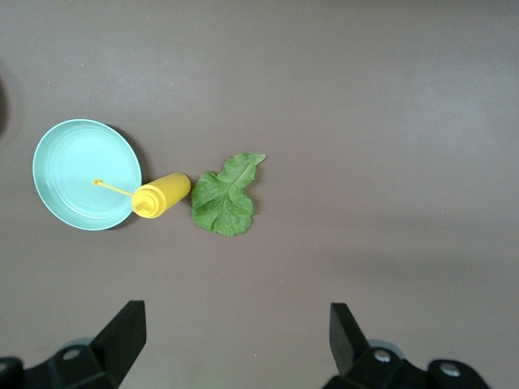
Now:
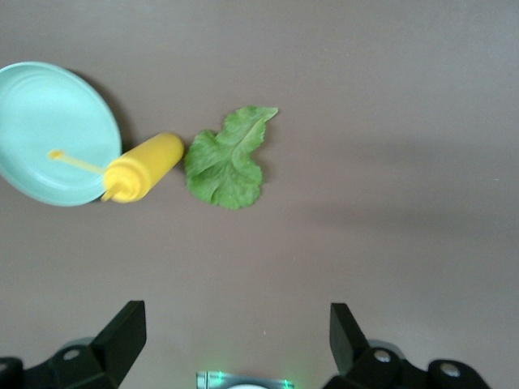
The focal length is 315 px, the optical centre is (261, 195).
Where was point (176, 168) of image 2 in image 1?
[184, 201]
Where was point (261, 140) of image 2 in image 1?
[252, 178]
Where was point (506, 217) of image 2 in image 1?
[455, 245]
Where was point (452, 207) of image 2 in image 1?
[409, 236]
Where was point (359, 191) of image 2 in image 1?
[332, 222]
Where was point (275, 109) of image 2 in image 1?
[263, 155]
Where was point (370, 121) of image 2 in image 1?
[337, 165]
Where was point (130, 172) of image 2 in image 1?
[152, 195]
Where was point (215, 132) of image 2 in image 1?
[216, 172]
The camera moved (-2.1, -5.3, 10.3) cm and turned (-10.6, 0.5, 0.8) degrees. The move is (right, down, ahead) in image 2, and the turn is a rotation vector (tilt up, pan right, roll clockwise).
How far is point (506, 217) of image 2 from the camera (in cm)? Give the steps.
Same point in image 1: (455, 245)
Lens distortion: small
Corrected for the turn = (455, 245) rotated by (10.6, -0.5, -0.8) degrees = (449, 184)
Parallax in x = 449 - 506 = -57 px
Pixels from centre = 449 - 261 = 188 px
Depth = (focal length * move right - pixels from centre * move ahead) / parallax = (315 * (-2.1) - 188 * 10.3) / (-57) = (-661.5 - 1936.4) / (-57) = -2597.9 / (-57) = 45.6 cm
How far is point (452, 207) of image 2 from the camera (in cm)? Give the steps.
Same point in image 1: (409, 236)
Lens distortion: small
Corrected for the turn = (409, 236) rotated by (10.6, -0.5, -0.8) degrees = (405, 175)
Parallax in x = 405 - 452 = -47 px
Pixels from centre = 405 - 261 = 144 px
Depth = (focal length * move right - pixels from centre * move ahead) / parallax = (315 * (-2.1) - 144 * 10.3) / (-47) = (-661.5 - 1483.2) / (-47) = -2144.7 / (-47) = 45.6 cm
